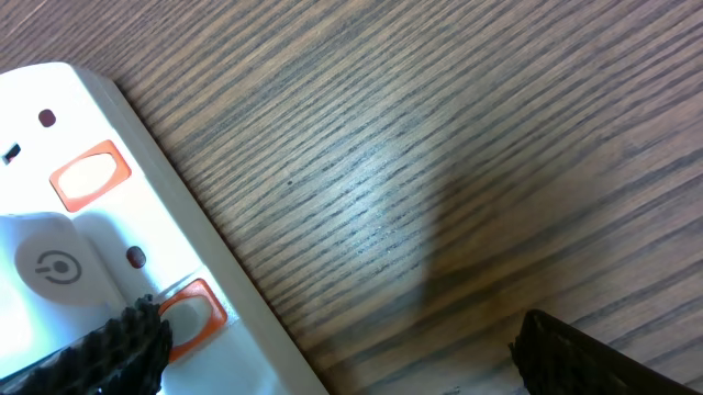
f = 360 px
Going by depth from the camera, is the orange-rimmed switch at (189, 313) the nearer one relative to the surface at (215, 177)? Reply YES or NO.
YES

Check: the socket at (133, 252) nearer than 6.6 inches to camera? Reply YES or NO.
YES

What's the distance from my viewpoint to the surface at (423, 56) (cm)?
11.0

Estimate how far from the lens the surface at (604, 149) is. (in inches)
3.9

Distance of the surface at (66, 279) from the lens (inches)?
3.3

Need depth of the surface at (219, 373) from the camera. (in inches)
4.0

